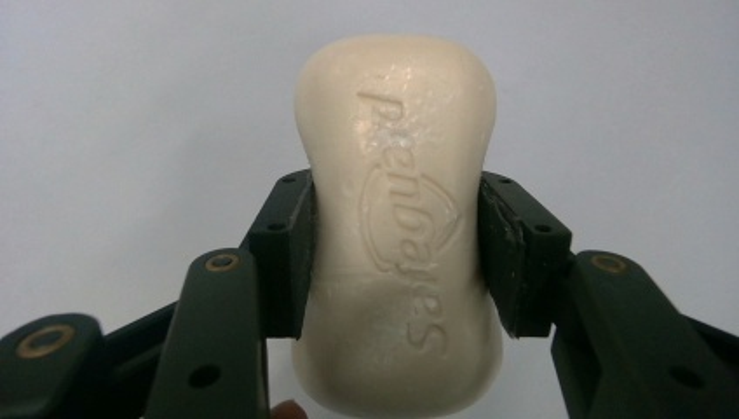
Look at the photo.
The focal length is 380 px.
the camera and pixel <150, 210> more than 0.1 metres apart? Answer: Yep.
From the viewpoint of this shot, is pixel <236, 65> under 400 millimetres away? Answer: Yep.
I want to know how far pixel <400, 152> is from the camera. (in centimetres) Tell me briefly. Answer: The camera is separated from pixel <400, 152> by 9.2 centimetres.
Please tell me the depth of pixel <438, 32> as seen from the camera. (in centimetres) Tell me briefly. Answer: Measured from the camera, pixel <438, 32> is 18.0 centimetres away.
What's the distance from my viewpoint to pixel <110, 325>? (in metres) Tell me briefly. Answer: Pixel <110, 325> is at a depth of 0.156 metres.
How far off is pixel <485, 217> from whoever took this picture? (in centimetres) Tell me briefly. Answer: The z-distance from the camera to pixel <485, 217> is 9.7 centimetres.
